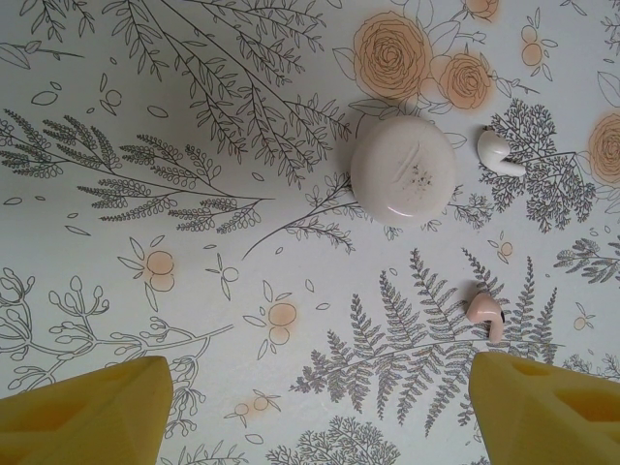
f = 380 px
(1) How far is the white earbud seen at (499, 152) from me, looking through this camera?
A. 277 millimeters
B. 122 millimeters
C. 184 millimeters
Solution: C. 184 millimeters
(2) Along the viewing direction, how far away is the pink earbud seen at (483, 312)?
A. 282 millimeters
B. 128 millimeters
C. 190 millimeters
Solution: C. 190 millimeters
(3) How far is the point at (295, 324) from where the picture was taken?
A. 592 millimeters
B. 323 millimeters
C. 176 millimeters
Solution: C. 176 millimeters
(4) Depth of the point at (606, 139) from the viewer?
A. 121 millimeters
B. 674 millimeters
C. 380 millimeters
D. 214 millimeters
Solution: D. 214 millimeters
(5) As seen in the photo, which lies farther from the camera: the point at (14, 172) or the point at (537, 133)?
A. the point at (537, 133)
B. the point at (14, 172)
Solution: A. the point at (537, 133)
